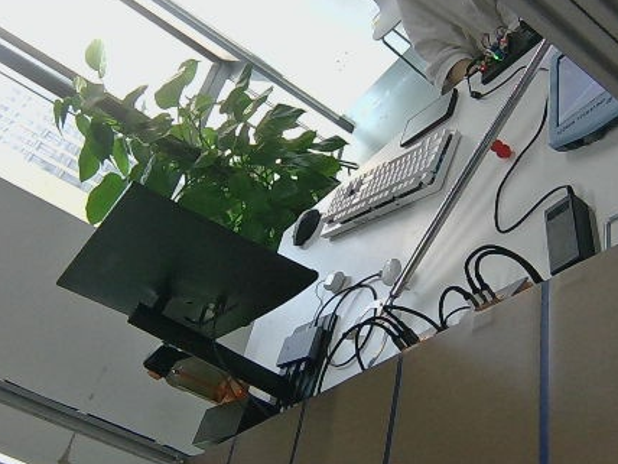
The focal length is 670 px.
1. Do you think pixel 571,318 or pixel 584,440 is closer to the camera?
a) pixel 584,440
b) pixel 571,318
a) pixel 584,440
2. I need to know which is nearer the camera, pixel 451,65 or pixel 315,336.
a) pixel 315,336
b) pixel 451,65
a) pixel 315,336
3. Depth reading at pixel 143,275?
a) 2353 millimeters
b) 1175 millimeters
b) 1175 millimeters
